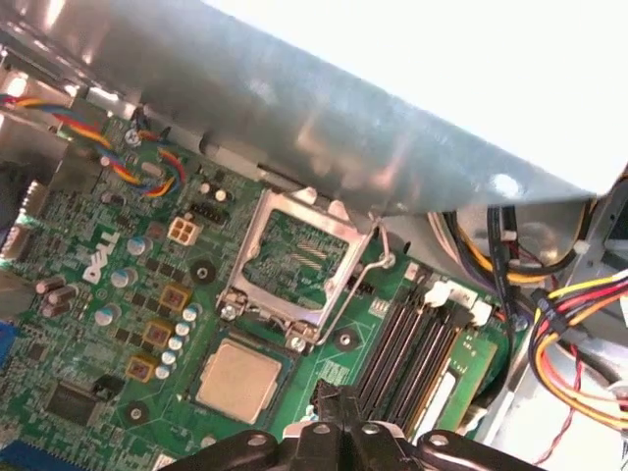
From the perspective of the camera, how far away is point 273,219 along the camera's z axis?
18.7 cm

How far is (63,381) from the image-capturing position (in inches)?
7.25

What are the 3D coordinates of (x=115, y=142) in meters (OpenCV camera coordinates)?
(-0.094, -0.046, 0.182)

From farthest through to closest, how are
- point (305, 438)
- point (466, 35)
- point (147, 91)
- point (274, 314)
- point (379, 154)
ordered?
point (274, 314), point (147, 91), point (305, 438), point (379, 154), point (466, 35)

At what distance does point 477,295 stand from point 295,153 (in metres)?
0.128

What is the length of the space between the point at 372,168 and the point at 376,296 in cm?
11.4

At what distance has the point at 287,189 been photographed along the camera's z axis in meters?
0.192

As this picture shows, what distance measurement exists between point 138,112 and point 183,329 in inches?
3.90

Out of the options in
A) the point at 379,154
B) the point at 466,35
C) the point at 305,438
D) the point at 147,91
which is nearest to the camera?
the point at 466,35

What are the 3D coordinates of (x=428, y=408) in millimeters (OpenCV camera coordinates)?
(52, 77, 175)

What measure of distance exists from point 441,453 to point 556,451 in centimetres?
15.9

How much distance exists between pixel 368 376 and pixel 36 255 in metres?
0.169

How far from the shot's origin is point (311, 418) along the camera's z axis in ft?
0.618

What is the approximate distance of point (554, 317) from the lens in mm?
153

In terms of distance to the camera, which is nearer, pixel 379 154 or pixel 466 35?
pixel 466 35

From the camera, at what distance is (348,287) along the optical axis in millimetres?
180

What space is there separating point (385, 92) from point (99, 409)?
0.205m

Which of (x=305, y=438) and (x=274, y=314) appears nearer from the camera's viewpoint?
(x=305, y=438)

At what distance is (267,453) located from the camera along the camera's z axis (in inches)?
3.61

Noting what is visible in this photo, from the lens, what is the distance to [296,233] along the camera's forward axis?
18.7 centimetres

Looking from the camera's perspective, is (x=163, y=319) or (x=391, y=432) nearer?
(x=391, y=432)

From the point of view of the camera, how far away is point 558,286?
20.0 cm

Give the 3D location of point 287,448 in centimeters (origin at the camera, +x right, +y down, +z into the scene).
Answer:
(-0.7, 5.3, 9.7)
